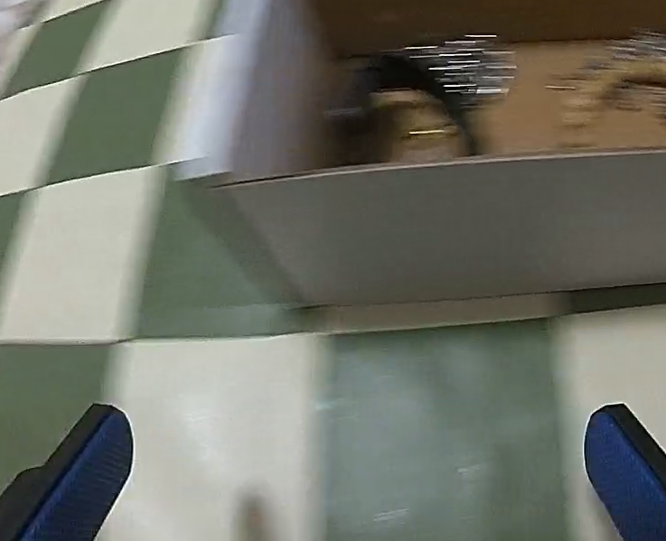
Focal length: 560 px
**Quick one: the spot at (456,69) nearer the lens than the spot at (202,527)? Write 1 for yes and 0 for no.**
0

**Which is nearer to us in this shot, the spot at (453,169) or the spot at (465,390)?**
the spot at (453,169)

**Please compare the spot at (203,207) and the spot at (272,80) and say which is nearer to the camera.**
the spot at (272,80)

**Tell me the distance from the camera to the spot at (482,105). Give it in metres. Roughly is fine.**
around 0.20 m

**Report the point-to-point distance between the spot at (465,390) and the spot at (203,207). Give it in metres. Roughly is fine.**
around 0.12 m

